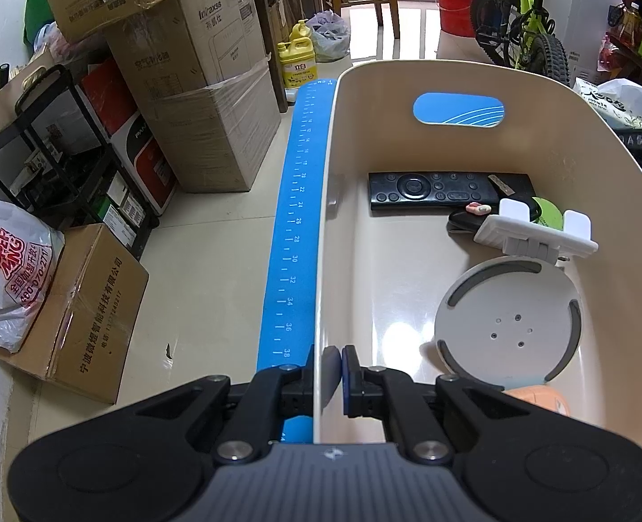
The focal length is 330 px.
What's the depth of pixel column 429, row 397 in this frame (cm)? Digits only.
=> 8.2
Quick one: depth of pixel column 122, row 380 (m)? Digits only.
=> 0.707
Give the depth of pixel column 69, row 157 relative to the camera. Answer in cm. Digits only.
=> 72.5
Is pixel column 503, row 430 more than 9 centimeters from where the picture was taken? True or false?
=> False.
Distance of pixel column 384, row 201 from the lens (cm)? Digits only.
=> 27.6
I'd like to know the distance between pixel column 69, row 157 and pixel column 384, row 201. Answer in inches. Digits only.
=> 36.8
